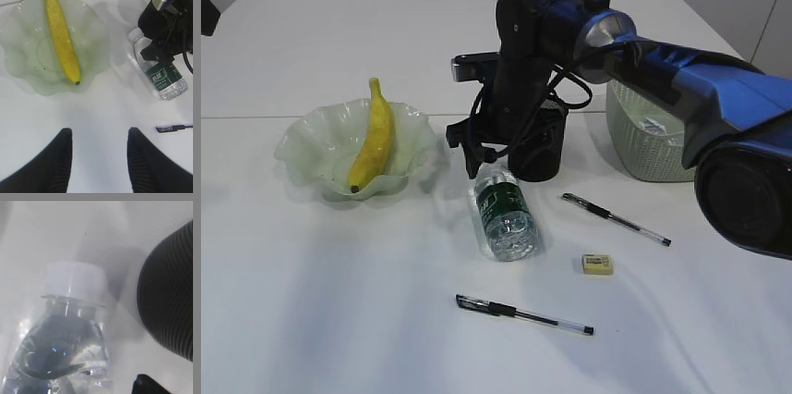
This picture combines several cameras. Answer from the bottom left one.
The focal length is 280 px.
the pen holder at (192, 286) from fingertips, gripper axes (m; count right and down and forward as positive): [0.045, -0.047, -0.012]
